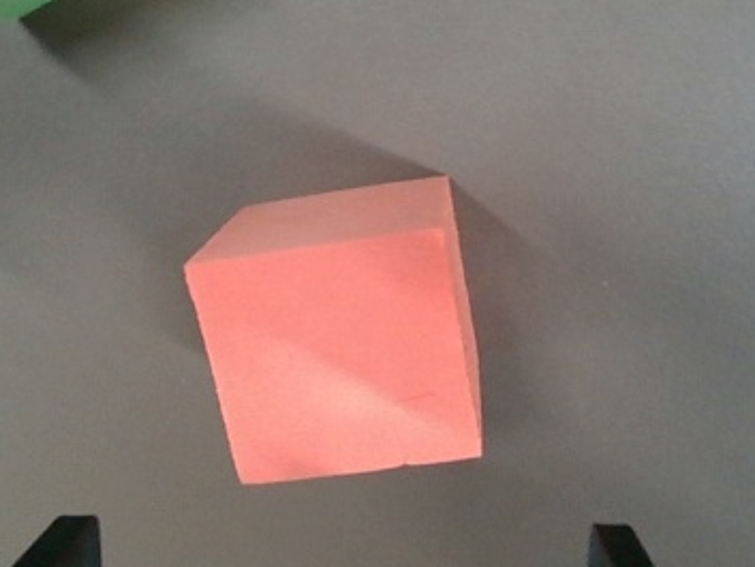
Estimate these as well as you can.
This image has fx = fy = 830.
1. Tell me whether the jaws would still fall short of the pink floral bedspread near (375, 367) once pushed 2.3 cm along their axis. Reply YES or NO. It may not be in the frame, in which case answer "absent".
absent
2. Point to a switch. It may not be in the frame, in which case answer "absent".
absent
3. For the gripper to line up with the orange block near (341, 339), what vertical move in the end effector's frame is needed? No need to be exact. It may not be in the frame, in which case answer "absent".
4 cm up
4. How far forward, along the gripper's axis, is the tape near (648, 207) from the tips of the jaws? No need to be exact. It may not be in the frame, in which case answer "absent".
absent
